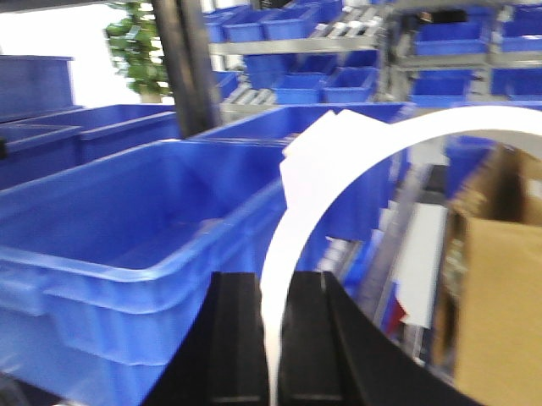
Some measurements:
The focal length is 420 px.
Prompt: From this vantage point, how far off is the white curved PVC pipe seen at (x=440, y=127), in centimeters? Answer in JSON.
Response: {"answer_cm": 11.0}

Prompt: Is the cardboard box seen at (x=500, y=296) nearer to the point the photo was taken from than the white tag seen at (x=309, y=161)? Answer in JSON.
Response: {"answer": false}

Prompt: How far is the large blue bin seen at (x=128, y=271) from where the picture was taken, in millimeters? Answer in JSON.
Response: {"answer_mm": 294}

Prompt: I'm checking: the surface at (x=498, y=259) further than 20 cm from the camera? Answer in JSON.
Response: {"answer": true}

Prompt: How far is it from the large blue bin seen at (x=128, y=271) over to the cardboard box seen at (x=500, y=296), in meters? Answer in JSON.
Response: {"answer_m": 0.258}

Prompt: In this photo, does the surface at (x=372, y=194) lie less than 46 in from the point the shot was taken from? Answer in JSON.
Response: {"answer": true}

